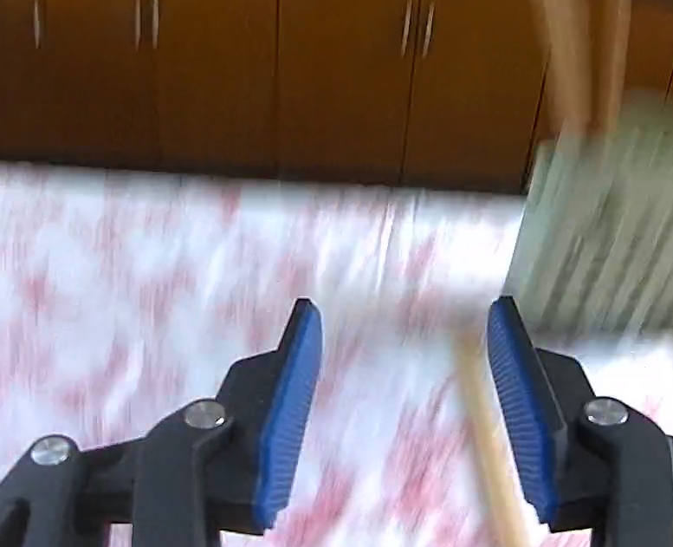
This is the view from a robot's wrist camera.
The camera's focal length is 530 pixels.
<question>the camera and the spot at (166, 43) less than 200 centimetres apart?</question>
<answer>yes</answer>
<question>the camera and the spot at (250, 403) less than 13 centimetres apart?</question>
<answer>yes</answer>
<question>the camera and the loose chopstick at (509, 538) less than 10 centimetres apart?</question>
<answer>no</answer>
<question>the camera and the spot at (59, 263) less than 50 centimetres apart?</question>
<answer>yes</answer>
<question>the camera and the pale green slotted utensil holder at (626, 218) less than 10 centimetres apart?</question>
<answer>no</answer>
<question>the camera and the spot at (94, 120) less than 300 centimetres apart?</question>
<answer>yes</answer>
